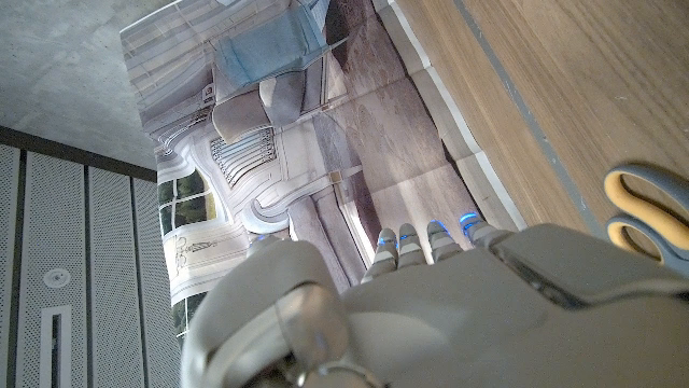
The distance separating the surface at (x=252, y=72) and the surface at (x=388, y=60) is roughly 0.421 m.
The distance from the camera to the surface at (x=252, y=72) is 0.731 m.
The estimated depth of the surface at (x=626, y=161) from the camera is 0.187 m.
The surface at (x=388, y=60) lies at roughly 0.576 m from the camera.
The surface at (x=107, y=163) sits 1.249 m from the camera.
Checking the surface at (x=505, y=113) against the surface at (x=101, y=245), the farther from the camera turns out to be the surface at (x=101, y=245).
